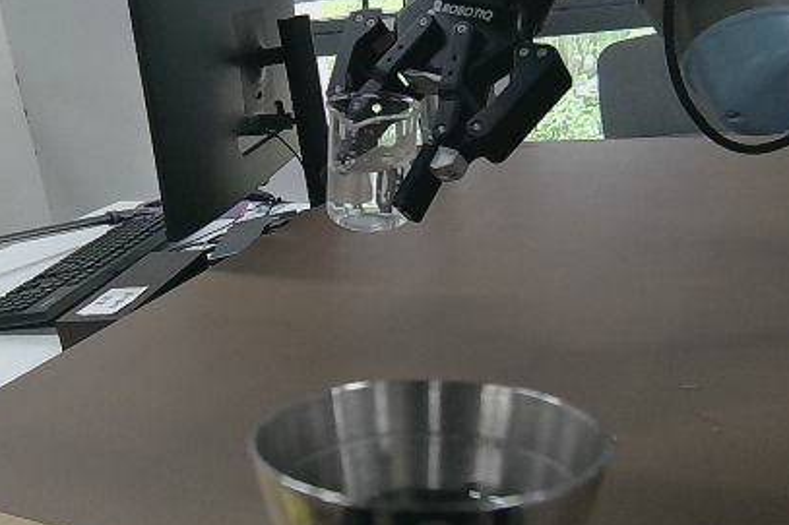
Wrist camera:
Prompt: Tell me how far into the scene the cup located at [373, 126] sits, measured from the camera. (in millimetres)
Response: around 439 mm

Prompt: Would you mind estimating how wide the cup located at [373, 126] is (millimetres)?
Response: around 41 mm

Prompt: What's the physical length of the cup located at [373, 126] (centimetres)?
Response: around 6.8 cm

